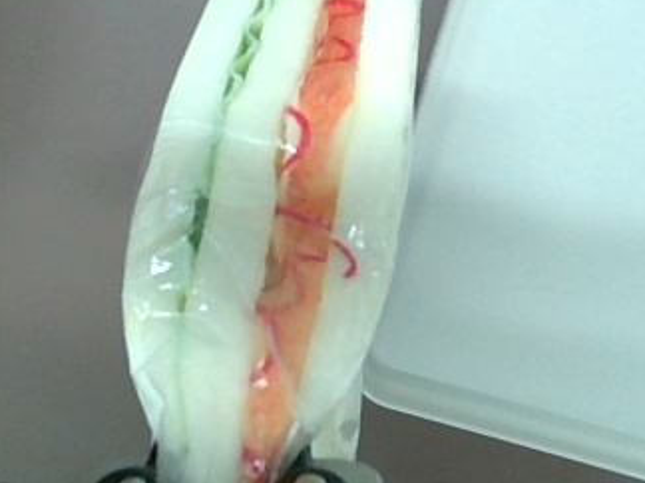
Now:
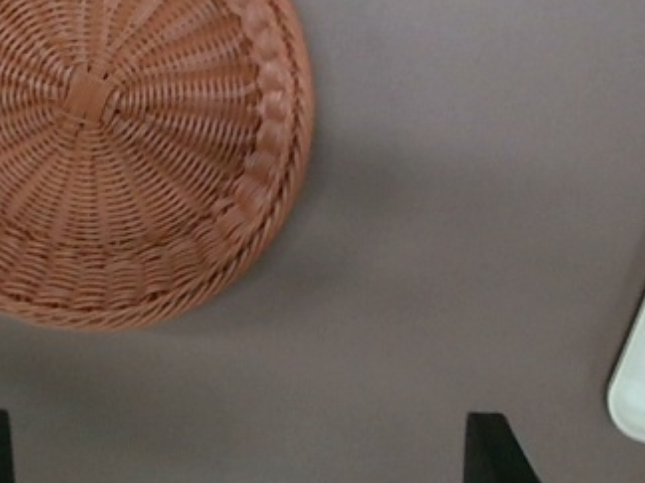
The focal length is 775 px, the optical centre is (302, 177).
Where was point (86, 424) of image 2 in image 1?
out of view
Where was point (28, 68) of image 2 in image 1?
out of view
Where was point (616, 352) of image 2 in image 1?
hidden
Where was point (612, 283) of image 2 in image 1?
hidden
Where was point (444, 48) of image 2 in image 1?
out of view
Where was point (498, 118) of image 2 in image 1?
out of view
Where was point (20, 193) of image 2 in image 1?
out of view
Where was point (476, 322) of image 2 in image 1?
hidden
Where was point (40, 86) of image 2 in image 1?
out of view
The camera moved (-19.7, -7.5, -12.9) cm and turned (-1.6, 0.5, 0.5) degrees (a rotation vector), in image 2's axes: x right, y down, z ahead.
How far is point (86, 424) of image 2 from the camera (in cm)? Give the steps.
Same point in image 1: out of view, so can't triangulate
Depth by eye: about 57.9 cm
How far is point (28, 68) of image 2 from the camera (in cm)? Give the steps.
Same point in image 1: out of view, so can't triangulate
Depth by eye: about 50.4 cm
